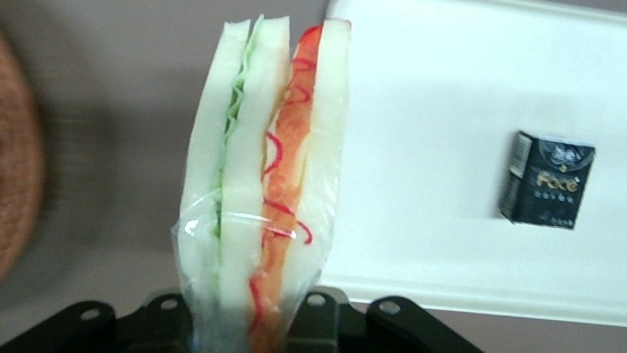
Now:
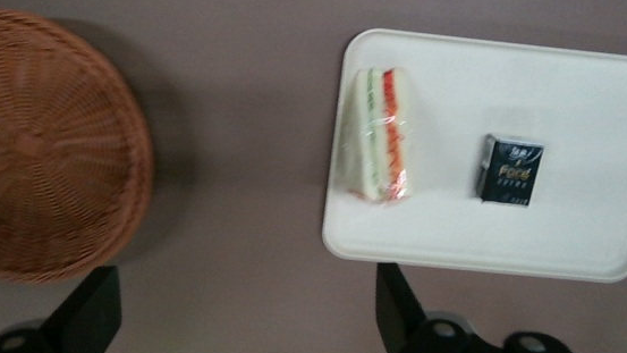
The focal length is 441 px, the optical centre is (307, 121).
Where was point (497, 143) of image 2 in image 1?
[535, 141]
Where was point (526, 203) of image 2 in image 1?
[571, 225]
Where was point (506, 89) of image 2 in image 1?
[543, 68]
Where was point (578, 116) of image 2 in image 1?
out of view
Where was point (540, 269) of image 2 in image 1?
[583, 314]
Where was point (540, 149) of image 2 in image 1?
[591, 150]
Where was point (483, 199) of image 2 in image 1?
[512, 219]
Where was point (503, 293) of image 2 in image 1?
[535, 347]
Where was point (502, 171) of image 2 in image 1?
[541, 181]
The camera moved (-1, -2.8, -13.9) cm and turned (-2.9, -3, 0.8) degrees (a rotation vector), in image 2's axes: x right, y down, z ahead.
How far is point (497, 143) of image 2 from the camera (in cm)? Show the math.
Match in image 1: (535, 141)
Lens distortion: small
Corrected for the turn = (535, 141) rotated by (2.9, 3, -0.8) degrees = (565, 115)
Shift in x = 565 − 497 = 68 px
Pixels from centre = 565 − 307 = 258 px
Depth = (focal length × move right − pixels from centre × move ahead) ÷ shift = (441 × (-1) − 258 × (-13.9)) ÷ 68 = (-441 − (-3586.2)) ÷ 68 = 3145.2 ÷ 68 = 46.3 cm
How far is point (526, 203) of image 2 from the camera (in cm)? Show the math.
Match in image 1: (571, 225)
Lens distortion: small
Corrected for the turn = (571, 225) rotated by (2.9, 3, -0.8) degrees = (602, 201)
Shift in x = 602 − 526 = 76 px
Pixels from centre = 602 − 307 = 295 px
Depth = (focal length × move right − pixels from centre × move ahead) ÷ shift = (441 × (-1) − 295 × (-13.9)) ÷ 76 = (-441 − (-4100.5)) ÷ 76 = 3659.5 ÷ 76 = 48.2 cm
